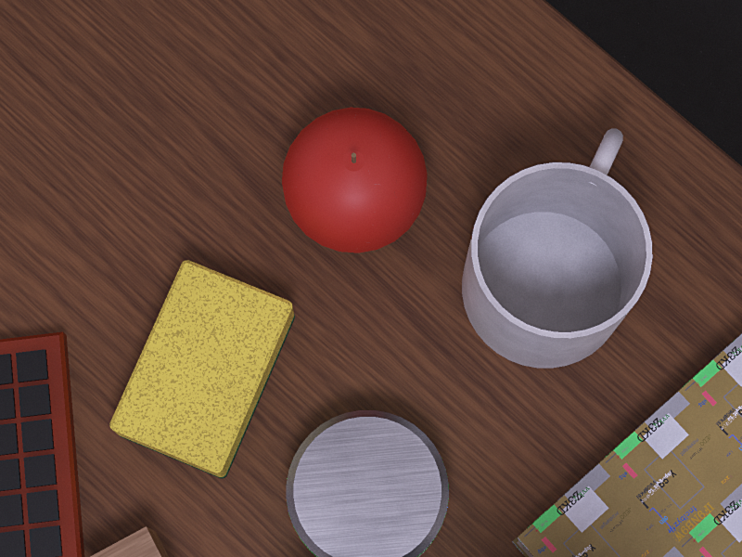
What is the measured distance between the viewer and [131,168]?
91.1cm

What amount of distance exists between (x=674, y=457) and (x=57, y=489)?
32.7 centimetres

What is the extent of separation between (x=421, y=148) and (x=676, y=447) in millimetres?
220

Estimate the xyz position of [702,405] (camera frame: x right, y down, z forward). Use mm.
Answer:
(175, 67, 848)

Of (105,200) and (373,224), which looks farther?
(105,200)

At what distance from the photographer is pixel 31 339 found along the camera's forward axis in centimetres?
87.5

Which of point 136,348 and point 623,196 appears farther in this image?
point 136,348

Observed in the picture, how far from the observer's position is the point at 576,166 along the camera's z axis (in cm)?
81.9

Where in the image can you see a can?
(367, 487)

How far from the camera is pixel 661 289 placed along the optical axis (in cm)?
89.5

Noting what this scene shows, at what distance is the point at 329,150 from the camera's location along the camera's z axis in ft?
2.754

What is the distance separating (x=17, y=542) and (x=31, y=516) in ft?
0.050

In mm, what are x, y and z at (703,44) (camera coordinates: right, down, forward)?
(285, -201, 1380)

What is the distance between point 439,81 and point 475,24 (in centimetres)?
4.0

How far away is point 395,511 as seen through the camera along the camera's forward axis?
83.3 centimetres

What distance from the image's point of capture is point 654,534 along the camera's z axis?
0.833 m

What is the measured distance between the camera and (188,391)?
0.850 m
